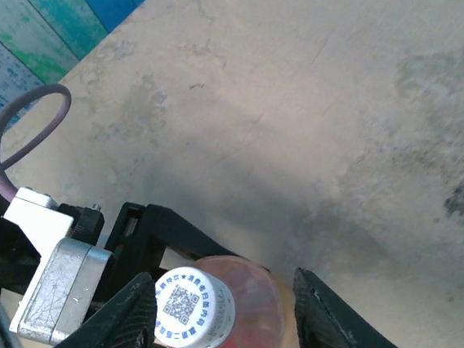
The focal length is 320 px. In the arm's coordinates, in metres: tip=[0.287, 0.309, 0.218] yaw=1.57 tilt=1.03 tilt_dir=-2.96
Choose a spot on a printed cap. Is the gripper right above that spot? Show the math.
Printed cap: at (193, 309)
Going straight down, the gripper lands at: (265, 314)
Error right in the image ≈ -0.019 m
Error up in the image ≈ -0.003 m
Image right, in the arm's axes = (cos(yaw), sin(yaw)) = (cos(1.57), sin(1.57)) = (0.001, 1.000)
Image up, in the arm's axes = (-sin(yaw), cos(yaw)) = (-1.000, 0.001)
Move = error right × image right + error up × image up = -0.019 × (0.001, 1.000) + (-0.003) × (-1.000, 0.001) = (0.003, -0.019) m
Goal = tip + move = (0.287, 0.309) + (0.003, -0.019) = (0.290, 0.290) m
Distance to move = √(0.003² + (-0.019)²) = 0.019 m
Lined up (within 0.02 m)? 0.019 < 0.02, so yes
